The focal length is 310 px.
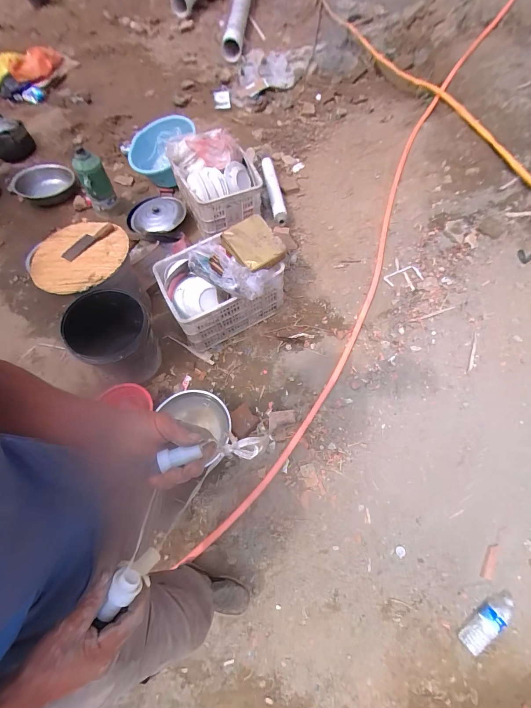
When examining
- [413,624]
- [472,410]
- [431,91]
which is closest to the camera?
[413,624]

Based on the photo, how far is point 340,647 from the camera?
101.6cm

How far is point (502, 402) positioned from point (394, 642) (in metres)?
0.975

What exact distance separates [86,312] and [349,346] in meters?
1.154

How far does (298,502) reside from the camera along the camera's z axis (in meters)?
1.215

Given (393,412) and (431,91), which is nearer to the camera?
(393,412)

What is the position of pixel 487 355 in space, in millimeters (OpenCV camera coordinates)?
(990, 7, 1399)

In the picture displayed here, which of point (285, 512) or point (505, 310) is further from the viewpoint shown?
point (505, 310)

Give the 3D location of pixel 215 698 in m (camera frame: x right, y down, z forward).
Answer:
(-0.156, 1.071, 0.974)

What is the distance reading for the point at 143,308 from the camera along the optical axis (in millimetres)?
1270

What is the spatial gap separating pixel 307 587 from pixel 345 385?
2.533ft

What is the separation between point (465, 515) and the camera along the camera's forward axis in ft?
3.761

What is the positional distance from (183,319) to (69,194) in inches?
53.37

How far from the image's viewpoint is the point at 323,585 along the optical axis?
1094 mm

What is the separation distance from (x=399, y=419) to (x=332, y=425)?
28.4 centimetres

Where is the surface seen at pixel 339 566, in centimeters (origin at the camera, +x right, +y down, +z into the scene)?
(26.2, 75.5, 111.5)

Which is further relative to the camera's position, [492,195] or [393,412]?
[492,195]

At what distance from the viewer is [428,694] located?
96.8 centimetres

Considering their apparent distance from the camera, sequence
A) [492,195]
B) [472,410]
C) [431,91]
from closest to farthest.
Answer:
[472,410], [492,195], [431,91]

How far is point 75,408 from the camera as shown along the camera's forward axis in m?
0.404

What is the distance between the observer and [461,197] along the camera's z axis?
5.542ft

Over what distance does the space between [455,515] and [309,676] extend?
723 mm

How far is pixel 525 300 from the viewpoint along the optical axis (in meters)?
1.415
